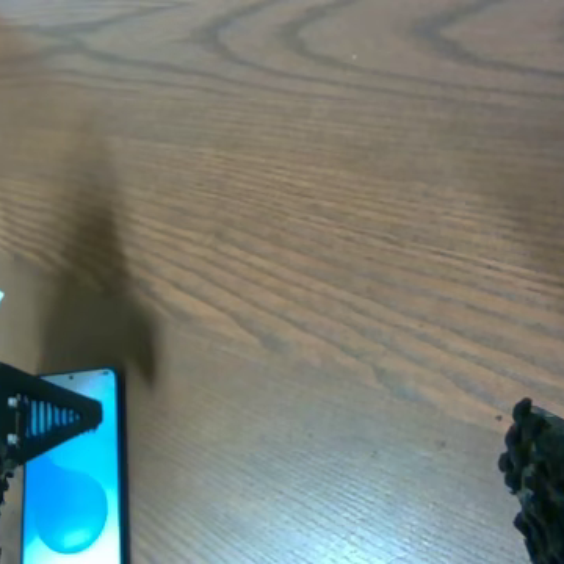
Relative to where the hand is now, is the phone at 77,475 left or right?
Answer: left
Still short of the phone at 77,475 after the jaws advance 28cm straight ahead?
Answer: no
